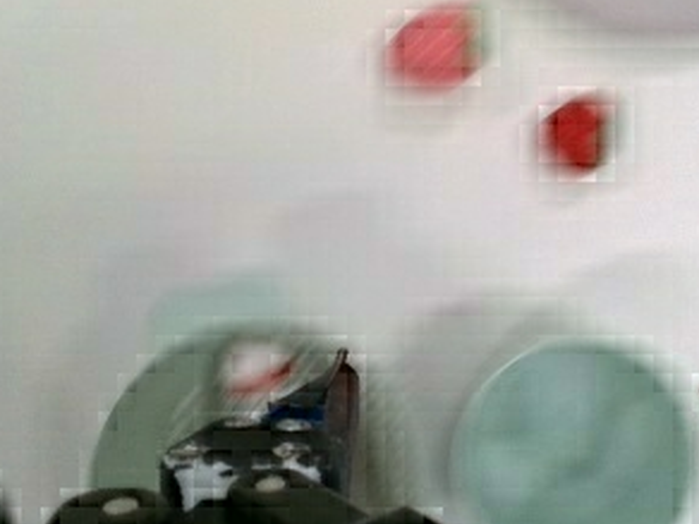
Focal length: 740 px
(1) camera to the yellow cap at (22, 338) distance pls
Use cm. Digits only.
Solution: not found
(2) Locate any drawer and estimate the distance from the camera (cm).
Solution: not visible
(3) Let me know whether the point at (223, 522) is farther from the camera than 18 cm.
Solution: no
